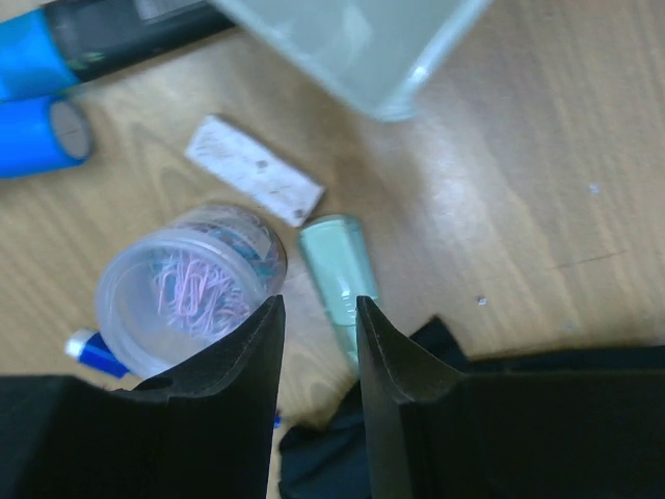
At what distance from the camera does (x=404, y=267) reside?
19.0 centimetres

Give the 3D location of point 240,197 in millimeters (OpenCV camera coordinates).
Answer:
(-42, -24, 180)

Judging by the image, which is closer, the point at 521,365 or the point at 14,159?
the point at 14,159

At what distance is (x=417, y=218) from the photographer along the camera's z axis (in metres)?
0.18

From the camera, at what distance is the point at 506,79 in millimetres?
162

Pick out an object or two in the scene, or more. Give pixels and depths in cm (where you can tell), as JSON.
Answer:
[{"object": "open drawer", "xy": [353, 47], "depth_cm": 7.9}, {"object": "clear tub", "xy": [192, 286]}, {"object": "pale green block", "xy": [338, 270], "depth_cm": 17.6}]

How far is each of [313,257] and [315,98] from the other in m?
0.07

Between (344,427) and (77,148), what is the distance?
0.561 feet

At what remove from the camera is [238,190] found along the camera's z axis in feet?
0.59

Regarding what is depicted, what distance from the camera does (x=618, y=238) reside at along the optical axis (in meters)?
0.18

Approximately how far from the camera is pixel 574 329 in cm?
19.9

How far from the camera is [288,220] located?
17.1 centimetres

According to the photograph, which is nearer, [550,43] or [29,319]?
[550,43]

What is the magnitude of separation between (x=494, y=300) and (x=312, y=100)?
4.89 inches

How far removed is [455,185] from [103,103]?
153 mm

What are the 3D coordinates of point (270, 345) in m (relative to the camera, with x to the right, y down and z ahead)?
(-0.019, 0.027, 0.118)

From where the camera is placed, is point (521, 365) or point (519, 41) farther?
point (521, 365)

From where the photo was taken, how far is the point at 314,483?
20.5 centimetres
